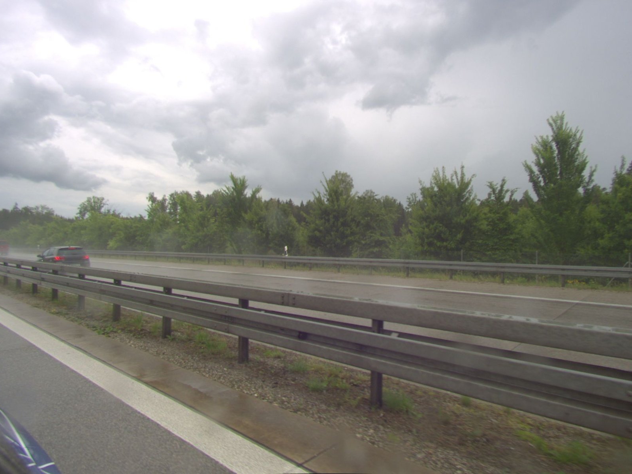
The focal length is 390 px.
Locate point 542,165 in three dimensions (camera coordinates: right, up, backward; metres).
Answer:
(9.37, 2.89, -16.09)

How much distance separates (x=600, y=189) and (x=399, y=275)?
28.6ft

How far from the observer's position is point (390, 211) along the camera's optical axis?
24.2m

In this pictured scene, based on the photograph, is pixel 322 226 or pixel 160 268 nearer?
pixel 322 226

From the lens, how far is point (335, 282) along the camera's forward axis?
16.0 metres

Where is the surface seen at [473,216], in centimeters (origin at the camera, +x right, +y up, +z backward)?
(742, 95, -1844)

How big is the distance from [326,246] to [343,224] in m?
1.72

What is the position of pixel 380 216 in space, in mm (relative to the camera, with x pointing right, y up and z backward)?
(3964, 1212, -24184)

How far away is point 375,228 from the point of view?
23.3 m

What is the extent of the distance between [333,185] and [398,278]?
9.38 meters

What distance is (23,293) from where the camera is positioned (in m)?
11.7

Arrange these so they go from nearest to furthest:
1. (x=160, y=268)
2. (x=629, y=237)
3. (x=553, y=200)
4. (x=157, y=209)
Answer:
(x=629, y=237), (x=553, y=200), (x=160, y=268), (x=157, y=209)

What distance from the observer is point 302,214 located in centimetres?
2477

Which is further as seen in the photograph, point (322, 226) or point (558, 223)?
point (322, 226)

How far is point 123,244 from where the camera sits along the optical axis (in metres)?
44.1

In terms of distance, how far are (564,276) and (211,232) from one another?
26.8m

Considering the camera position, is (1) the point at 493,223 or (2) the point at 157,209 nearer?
(1) the point at 493,223

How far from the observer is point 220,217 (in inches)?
1305

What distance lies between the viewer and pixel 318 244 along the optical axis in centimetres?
2493

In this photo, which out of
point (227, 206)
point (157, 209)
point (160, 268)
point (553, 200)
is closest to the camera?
point (553, 200)

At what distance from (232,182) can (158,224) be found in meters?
13.1

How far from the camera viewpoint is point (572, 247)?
16.1 meters

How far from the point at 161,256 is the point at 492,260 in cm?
2547
